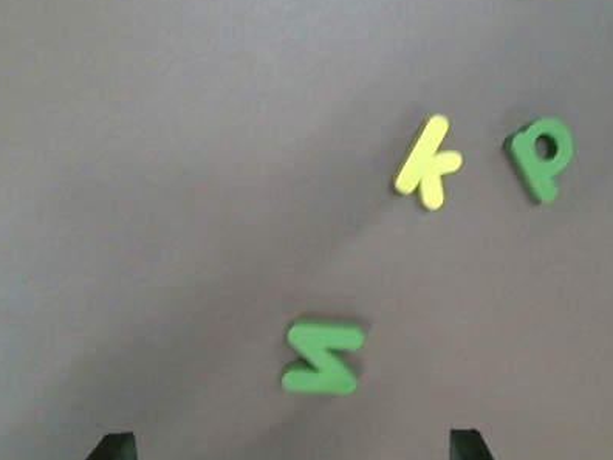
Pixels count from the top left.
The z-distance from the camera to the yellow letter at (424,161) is 23.8 cm.
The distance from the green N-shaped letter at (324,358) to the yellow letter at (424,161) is 9.2 cm.
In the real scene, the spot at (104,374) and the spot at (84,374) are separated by 0.8 cm, point to point.
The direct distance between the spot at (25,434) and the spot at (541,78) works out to 26.2 cm.
